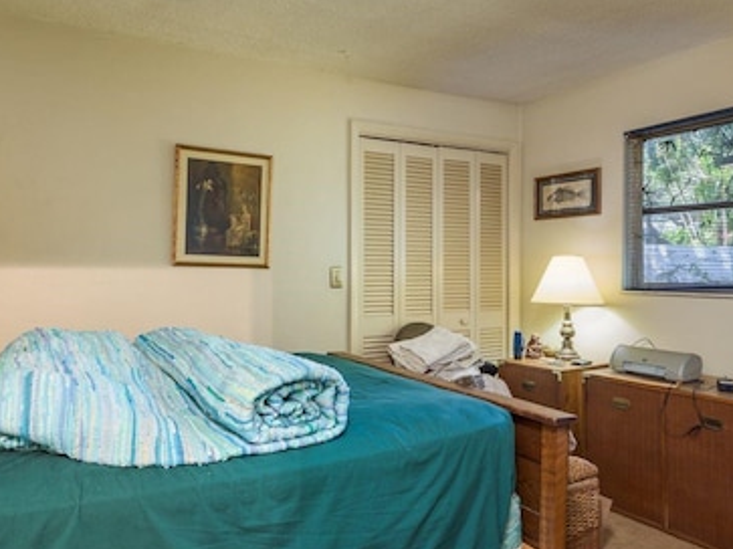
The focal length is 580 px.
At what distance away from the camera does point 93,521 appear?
1089 millimetres

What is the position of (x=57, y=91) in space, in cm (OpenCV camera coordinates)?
(-145, -86, 269)

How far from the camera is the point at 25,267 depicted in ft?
8.69

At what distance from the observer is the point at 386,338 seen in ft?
11.6

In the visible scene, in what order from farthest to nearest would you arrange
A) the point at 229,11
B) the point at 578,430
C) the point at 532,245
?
the point at 532,245 → the point at 578,430 → the point at 229,11

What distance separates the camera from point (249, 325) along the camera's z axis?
3141 mm

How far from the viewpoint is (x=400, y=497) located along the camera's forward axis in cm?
139

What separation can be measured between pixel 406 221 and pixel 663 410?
1.75 meters

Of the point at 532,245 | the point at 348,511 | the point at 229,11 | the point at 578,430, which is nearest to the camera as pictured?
the point at 348,511

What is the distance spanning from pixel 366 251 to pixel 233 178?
900mm

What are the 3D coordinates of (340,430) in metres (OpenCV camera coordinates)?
(-0.06, 0.38, 1.42)

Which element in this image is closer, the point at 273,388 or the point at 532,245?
the point at 273,388

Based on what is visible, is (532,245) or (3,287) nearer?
(3,287)

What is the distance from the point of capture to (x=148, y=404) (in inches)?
52.6

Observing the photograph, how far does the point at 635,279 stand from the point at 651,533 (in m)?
1.36

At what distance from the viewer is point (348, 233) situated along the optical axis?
11.2 feet

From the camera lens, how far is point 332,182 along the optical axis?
3.38 meters

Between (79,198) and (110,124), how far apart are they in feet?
1.29

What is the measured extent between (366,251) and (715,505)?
6.99ft

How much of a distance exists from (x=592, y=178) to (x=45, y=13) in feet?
9.96

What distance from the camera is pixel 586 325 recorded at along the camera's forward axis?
3.57 metres

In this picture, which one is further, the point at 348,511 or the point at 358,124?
the point at 358,124

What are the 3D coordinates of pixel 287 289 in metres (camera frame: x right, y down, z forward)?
(-0.44, 0.08, 3.25)
